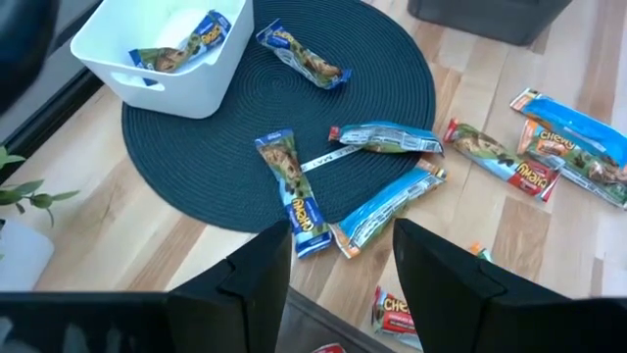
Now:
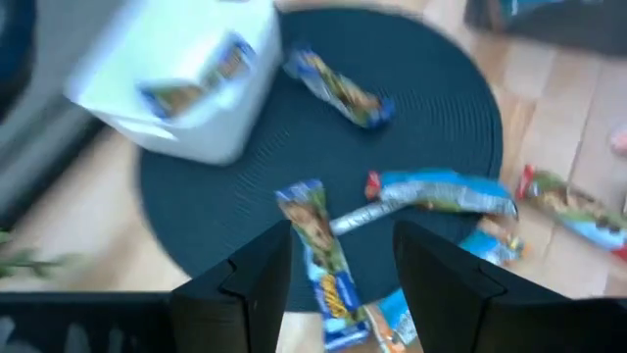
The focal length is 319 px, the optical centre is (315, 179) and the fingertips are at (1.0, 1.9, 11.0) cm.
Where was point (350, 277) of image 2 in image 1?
[315, 202]
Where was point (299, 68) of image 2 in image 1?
[271, 41]
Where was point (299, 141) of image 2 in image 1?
[271, 101]
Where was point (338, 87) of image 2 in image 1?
[305, 56]
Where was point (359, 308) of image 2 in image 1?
[323, 224]
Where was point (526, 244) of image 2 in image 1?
[449, 173]
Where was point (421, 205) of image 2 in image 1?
[372, 148]
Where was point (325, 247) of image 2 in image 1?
[296, 179]
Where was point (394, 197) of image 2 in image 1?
[350, 140]
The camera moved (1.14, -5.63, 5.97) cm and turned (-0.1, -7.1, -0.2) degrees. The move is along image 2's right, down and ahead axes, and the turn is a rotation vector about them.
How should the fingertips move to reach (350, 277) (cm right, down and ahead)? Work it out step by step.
Same point in image 1: (315, 202)
Lens distortion: small
Corrected for the turn = (315, 202) rotated by (0.1, 7.1, 0.2) degrees = (355, 202)
Shift in y = 202 − 277 = -75 px
Pixels from centre = 202 − 179 = 23 px
Depth = (focal length × move down − pixels from centre × move ahead) ÷ shift = (319 × (-5.63) − 23 × 5.97) ÷ (-75) = (-1795.97 − 137.31) ÷ (-75) = -1933.28 ÷ (-75) = 25.8 cm
Right of the camera = (x − centre x) × depth ÷ focal length = (350 − 315) × 25.8 ÷ 319 = 2.8 cm
Down from the camera = (y − centre y) × depth ÷ focal length = (277 − 179) × 25.8 ÷ 319 = 7.9 cm
From the fingertips = (right, down, depth) − fingertips = (2.8, 7.9, 25.8) − (1.0, 1.9, 11.0) = (1.8, 6.0, 14.8) cm
Is that point where the fingertips would close? no
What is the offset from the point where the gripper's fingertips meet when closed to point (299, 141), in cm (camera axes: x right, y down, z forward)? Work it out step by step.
Same point in image 1: (271, 101)
Lens distortion: small
Corrected for the turn = (271, 101) rotated by (0.1, 7.1, 0.2) degrees = (311, 101)
Shift in y = 101 − 141 = -40 px
Pixels from centre = 101 − 179 = -78 px
Depth = (focal length × move down − pixels from centre × move ahead) ÷ shift = (319 × (-5.63) − (-78) × 5.97) ÷ (-40) = (-1795.97 − (-465.66)) ÷ (-40) = -1330.31 ÷ (-40) = 33.3 cm
Right of the camera = (x − centre x) × depth ÷ focal length = (299 − 315) × 33.3 ÷ 319 = -1.7 cm
Down from the camera = (y − centre y) × depth ÷ focal length = (141 − 179) × 33.3 ÷ 319 = -4.0 cm
From the fingertips = (right, down, depth) − fingertips = (-1.7, -4.0, 33.3) − (1.0, 1.9, 11.0) = (-2.7, -5.9, 22.3) cm
Is that point where the fingertips would close? no
